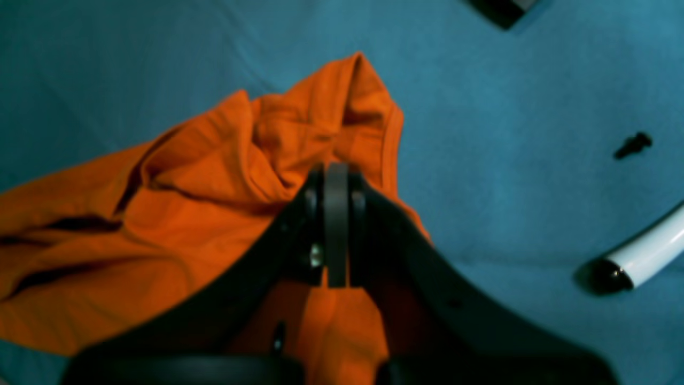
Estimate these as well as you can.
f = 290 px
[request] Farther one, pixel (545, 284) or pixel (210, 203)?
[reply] pixel (210, 203)
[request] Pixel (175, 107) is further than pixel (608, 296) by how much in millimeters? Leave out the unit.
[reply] 84
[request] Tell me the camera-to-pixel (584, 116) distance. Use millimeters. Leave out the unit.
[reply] 156
